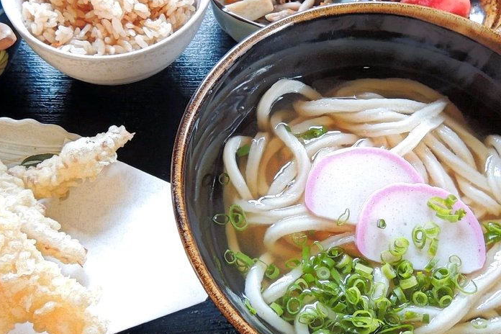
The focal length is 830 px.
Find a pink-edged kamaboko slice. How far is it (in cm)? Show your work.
Pixel: (420, 227)
Endpoints: (359, 214), (484, 242)
Size in the image = √((484 − 359)² + (242 − 214)²) = 128 px
Actual size ≈ 5.7 cm
Distance from the camera = focal length × actual size / size in the image = 830 × 5.7 / 128 = 37.0 cm
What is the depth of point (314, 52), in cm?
39.2
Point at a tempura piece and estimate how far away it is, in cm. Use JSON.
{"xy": [22, 205], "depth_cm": 38.3}
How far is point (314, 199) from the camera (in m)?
0.385
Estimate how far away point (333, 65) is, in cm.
40.4
